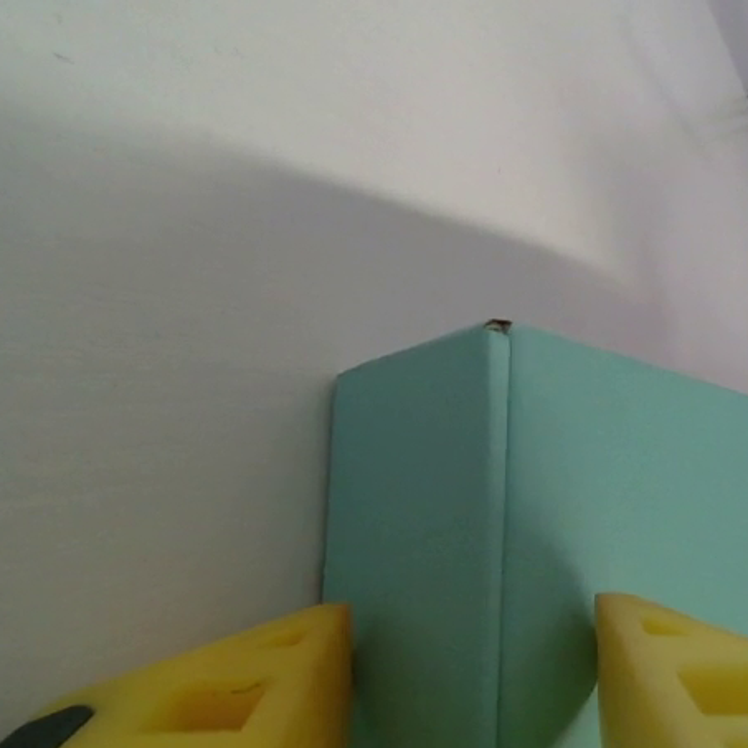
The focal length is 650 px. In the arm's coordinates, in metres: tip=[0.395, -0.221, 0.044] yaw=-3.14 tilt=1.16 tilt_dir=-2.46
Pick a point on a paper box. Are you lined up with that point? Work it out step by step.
Paper box: pixel (494, 497)
Where the gripper would land, going straight down: (460, 636)
Error right in the picture: about -0.011 m, ignoring height (the point only appears right of the landing spot because of the viewpoint)
Error up in the picture: about 0.020 m
Picture right, in the arm's axes = (cos(yaw), sin(yaw)) = (cos(-3.14), sin(-3.14)) = (-1.000, -0.002)
Picture up, in the arm's axes = (-sin(yaw), cos(yaw)) = (0.002, -1.000)
Move = error right * picture right + error up * picture up = -0.011 * (-1.000, -0.002) + 0.020 * (0.002, -1.000) = (0.011, -0.020) m
Goal = tip + move = (0.395, -0.221) + (0.011, -0.020) = (0.406, -0.241) m
Distance to move = sqrt(0.011^2 + (-0.020)^2) = 0.023 m
Lined up (within 0.02 m)? 0.023 >= 0.02, so no
